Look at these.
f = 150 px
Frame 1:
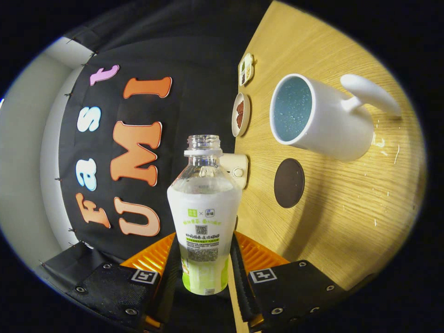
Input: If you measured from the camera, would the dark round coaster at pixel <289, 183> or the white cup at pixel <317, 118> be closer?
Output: white cup
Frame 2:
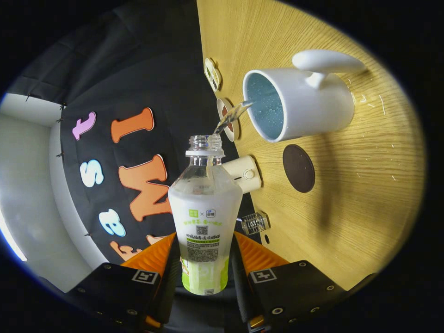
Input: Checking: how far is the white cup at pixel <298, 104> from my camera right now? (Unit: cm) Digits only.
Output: 7.0
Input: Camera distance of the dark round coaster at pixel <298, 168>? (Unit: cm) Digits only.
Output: 22.0
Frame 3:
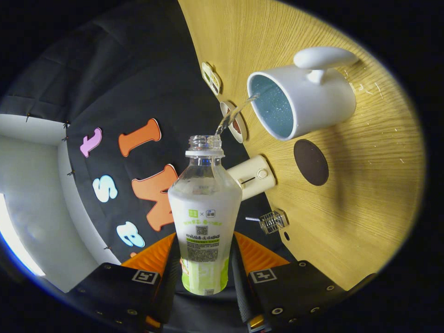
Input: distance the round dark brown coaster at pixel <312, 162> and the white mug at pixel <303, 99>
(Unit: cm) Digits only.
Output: 17.4
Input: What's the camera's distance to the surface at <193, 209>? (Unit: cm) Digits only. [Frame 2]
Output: 9.5
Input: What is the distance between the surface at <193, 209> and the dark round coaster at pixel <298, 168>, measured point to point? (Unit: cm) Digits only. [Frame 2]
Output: 19.0
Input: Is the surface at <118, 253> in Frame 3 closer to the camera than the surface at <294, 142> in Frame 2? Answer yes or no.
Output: no
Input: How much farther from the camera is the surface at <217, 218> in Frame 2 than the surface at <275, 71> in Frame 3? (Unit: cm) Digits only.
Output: 2.7
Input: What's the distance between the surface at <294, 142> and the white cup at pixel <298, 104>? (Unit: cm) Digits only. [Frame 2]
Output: 15.5
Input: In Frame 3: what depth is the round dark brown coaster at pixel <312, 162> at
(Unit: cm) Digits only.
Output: 21.0
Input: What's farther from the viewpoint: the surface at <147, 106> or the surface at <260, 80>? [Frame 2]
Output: surface at <147, 106>
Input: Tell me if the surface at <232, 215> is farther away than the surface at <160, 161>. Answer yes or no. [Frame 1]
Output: no
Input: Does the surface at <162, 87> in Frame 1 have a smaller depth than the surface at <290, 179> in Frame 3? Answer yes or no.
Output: no
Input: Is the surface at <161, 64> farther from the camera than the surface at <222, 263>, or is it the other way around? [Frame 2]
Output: surface at <161, 64>
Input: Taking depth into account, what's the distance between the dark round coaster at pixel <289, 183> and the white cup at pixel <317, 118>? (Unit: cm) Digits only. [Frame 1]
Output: 17.0
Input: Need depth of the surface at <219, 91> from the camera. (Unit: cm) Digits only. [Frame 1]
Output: 67.1
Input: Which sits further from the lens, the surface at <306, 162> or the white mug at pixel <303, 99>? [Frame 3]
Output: surface at <306, 162>
